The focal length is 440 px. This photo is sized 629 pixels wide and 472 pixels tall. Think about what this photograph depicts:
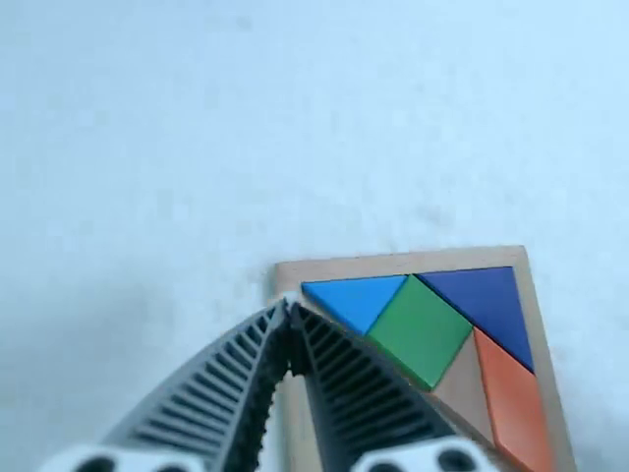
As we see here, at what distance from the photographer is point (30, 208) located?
0.187 meters

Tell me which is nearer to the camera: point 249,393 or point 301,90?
point 249,393

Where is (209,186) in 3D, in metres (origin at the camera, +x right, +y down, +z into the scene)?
(-0.047, -0.023, 0.201)

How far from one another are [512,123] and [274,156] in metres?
0.128

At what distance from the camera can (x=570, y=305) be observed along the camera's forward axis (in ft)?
0.695

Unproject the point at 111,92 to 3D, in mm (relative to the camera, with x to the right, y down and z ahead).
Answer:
(-94, -67, 207)

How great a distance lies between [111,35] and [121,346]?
14.7cm

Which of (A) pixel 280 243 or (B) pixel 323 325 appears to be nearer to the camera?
(B) pixel 323 325

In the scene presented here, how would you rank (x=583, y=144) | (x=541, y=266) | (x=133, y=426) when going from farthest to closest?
(x=583, y=144) → (x=541, y=266) → (x=133, y=426)

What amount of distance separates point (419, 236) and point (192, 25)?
153 mm

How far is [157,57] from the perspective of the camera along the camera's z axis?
0.706 ft

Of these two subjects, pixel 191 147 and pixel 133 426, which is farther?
pixel 191 147

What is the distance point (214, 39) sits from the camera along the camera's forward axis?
0.729 ft

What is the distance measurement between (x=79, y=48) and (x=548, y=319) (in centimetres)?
25.5

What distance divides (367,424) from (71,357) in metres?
0.138

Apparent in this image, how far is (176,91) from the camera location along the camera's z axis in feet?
0.694

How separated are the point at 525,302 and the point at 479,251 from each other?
0.102 feet

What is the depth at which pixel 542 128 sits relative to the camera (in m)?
0.237

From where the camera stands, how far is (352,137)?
0.219 meters

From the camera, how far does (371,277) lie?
0.639 ft

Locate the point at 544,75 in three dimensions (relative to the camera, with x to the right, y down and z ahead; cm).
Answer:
(12.8, -9.0, 24.7)

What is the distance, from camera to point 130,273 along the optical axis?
18.6 cm

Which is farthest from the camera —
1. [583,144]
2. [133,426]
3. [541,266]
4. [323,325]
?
[583,144]
